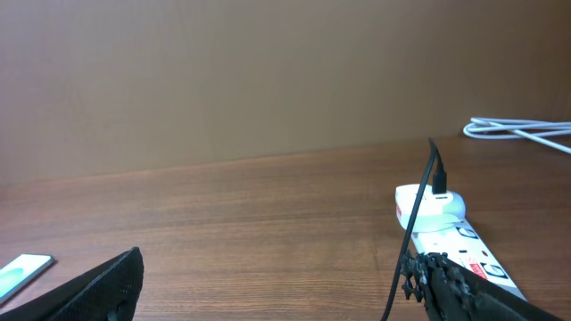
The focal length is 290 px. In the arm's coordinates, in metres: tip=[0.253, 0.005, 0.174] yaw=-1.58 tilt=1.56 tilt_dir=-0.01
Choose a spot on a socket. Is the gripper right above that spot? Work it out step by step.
Socket: pixel (451, 233)
Going straight down, the gripper lands: below the image
Gap right in the image ≈ 0.160 m
Gap up in the image ≈ 0.178 m
Image right, in the arm's axes = (cos(yaw), sin(yaw)) = (cos(-1.58), sin(-1.58)) = (-0.009, -1.000)
Image up, in the arm's axes = (-sin(yaw), cos(yaw)) = (1.000, -0.009)
Move = gap right × image right + gap up × image up = 0.160 × (-0.009, -1.000) + 0.178 × (1.000, -0.009) = (0.177, -0.162) m
Goal = tip + move = (0.253, 0.005) + (0.177, -0.162) = (0.430, -0.157) m
Length of the move = √(0.177² + (-0.162)²) = 0.240 m
Lined up (within 0.02 m)? 0.240 ≥ 0.02, so no
